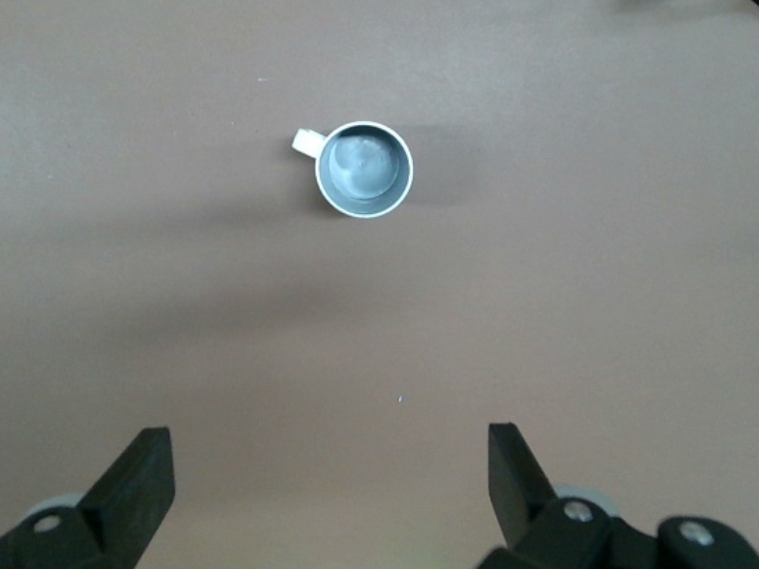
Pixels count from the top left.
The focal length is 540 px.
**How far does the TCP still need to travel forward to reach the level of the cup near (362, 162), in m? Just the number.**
0.394

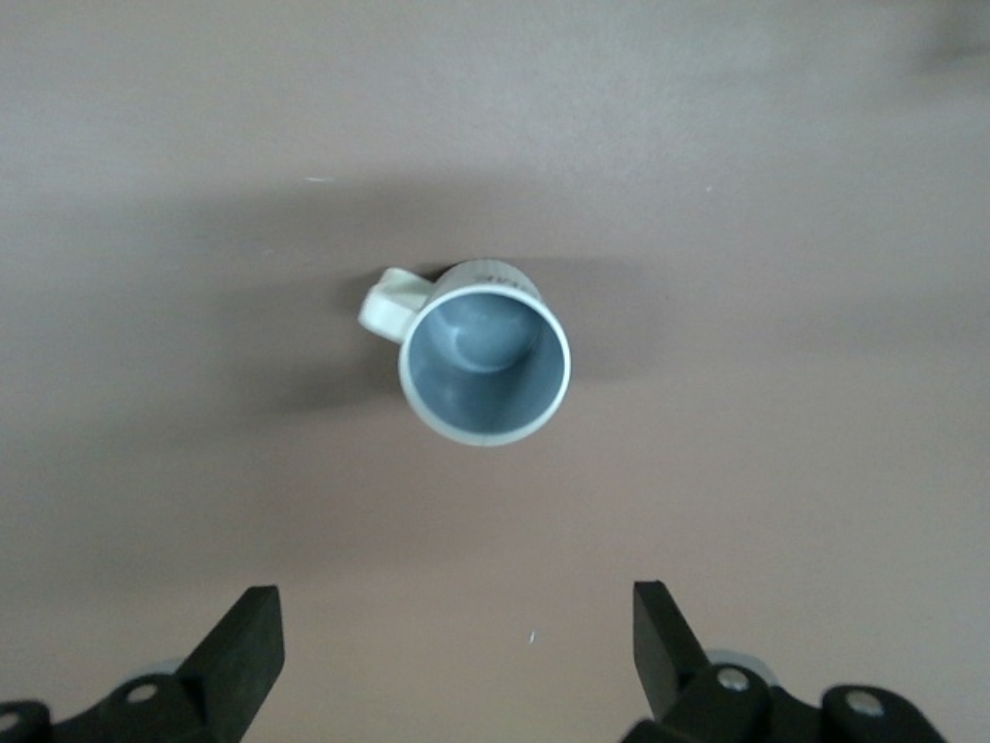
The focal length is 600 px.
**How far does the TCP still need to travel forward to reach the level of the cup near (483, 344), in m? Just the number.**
0.226

